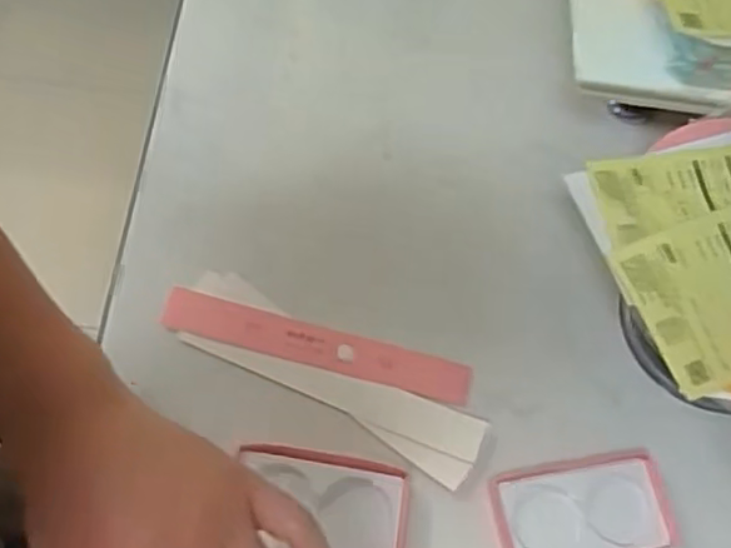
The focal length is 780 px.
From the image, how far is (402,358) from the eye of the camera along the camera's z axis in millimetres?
706

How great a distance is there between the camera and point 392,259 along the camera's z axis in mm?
748

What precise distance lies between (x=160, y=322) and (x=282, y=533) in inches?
15.28

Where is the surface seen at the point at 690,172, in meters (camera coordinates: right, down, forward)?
(0.280, -0.088, 0.673)

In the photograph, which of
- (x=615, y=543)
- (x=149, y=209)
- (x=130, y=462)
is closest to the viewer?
(x=130, y=462)

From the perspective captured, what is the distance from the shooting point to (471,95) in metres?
0.851

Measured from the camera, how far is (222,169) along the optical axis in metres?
0.785

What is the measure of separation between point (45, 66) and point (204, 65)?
1005 millimetres

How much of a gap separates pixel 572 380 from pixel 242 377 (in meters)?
0.301

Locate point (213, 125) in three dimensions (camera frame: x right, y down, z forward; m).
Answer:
(-0.157, -0.153, 0.810)

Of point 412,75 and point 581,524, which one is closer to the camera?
point 581,524

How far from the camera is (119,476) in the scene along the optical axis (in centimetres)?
31.3

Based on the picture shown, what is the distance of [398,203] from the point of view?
30.54 inches

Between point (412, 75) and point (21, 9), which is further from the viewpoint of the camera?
point (21, 9)

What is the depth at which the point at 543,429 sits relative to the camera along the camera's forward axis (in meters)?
0.698

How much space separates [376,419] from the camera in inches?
26.57

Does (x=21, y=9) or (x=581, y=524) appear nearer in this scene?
(x=581, y=524)

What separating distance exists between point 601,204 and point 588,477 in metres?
0.230

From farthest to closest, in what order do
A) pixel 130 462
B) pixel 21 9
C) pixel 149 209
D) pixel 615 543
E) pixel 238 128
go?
pixel 21 9
pixel 238 128
pixel 149 209
pixel 615 543
pixel 130 462

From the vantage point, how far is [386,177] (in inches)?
31.01

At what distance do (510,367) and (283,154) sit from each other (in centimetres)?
31.3

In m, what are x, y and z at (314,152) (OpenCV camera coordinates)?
(-0.052, -0.125, 0.804)

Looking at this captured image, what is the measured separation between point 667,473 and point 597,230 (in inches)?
9.31
